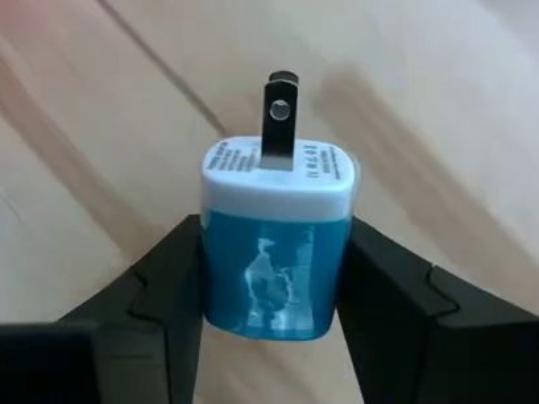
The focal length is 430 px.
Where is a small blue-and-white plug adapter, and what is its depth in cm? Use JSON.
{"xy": [276, 246], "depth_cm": 8.1}
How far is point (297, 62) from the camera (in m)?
0.130
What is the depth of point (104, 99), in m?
0.128
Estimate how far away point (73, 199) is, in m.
0.125
